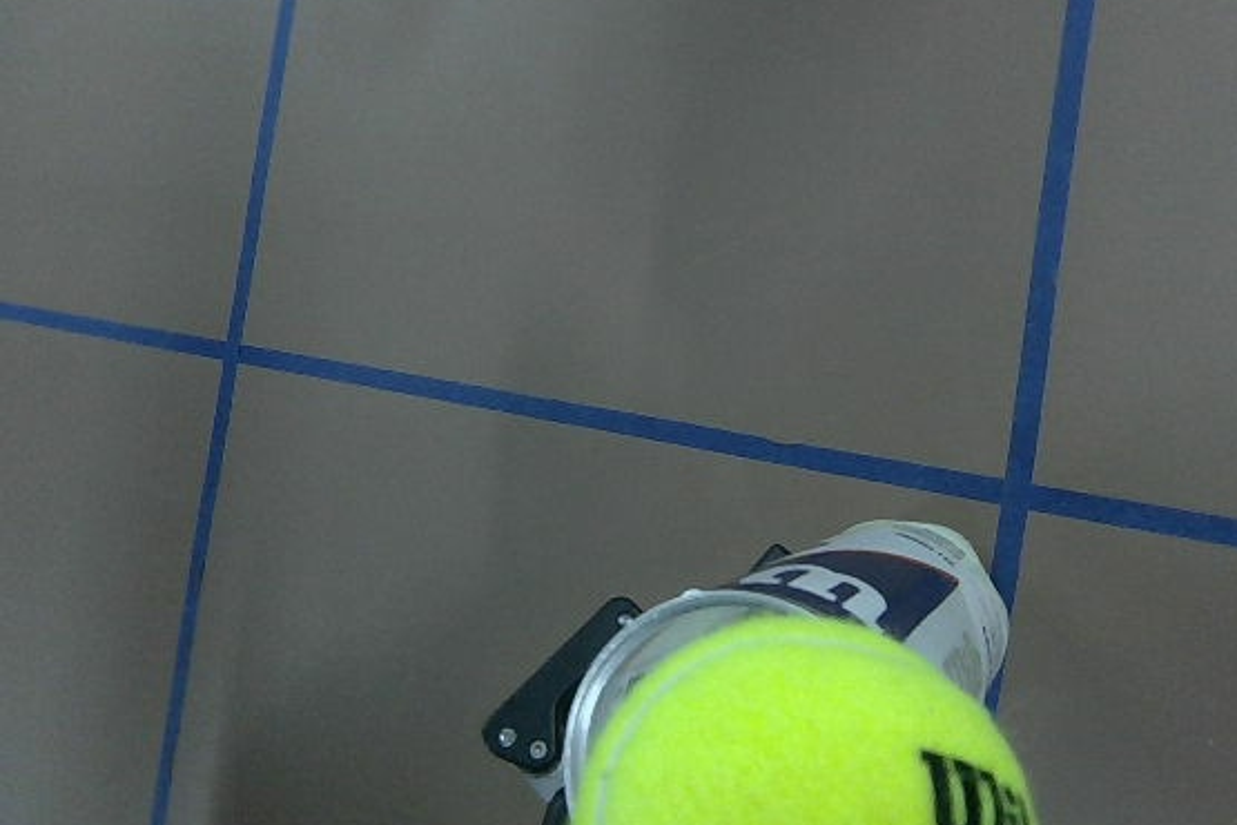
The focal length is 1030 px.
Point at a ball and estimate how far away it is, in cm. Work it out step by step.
Position in the image: (794, 765)
Endpoints: (589, 763), (1017, 763)
Apparent span = 1017 - 589 = 428 px
Physical span ≈ 5.6 cm
Depth = focal length * physical span / apparent span = 1030 * 5.6 / 428 = 13.5 cm
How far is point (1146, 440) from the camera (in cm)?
37.8
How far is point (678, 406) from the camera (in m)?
0.447
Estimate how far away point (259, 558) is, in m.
0.527
